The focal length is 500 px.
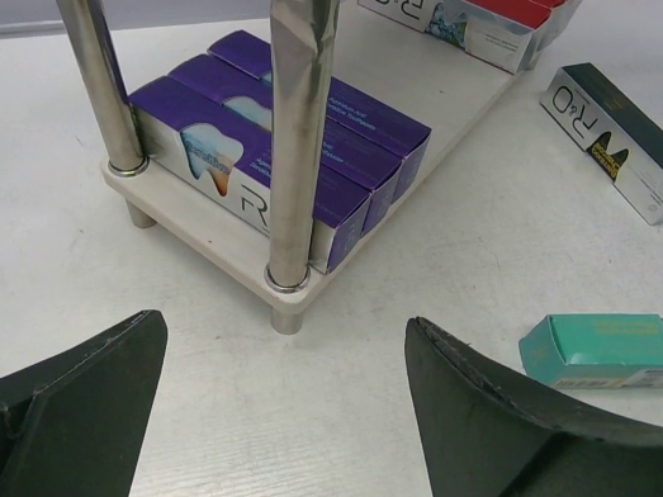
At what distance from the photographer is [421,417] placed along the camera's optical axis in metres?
0.13

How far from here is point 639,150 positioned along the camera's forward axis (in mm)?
476

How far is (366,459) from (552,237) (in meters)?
0.27

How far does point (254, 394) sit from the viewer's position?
34.4cm

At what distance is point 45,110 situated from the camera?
0.49 meters

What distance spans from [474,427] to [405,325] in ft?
0.97

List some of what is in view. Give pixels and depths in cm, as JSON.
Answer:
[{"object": "purple cartons", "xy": [251, 151], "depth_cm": 32.7}]

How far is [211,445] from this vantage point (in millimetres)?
320

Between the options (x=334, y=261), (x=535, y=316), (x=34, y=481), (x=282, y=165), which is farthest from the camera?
(x=535, y=316)

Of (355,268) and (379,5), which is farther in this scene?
(379,5)

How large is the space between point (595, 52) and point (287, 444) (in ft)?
2.02

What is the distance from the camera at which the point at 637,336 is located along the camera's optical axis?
0.35 metres

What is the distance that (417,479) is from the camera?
323 mm

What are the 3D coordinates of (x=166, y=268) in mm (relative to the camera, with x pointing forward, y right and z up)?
(397, -134, -16)

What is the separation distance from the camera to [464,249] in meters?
0.44

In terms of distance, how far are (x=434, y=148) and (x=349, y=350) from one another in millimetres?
179

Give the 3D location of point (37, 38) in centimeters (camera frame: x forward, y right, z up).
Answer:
(56.2, -34.1, 24.4)

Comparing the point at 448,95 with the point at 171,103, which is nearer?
the point at 171,103
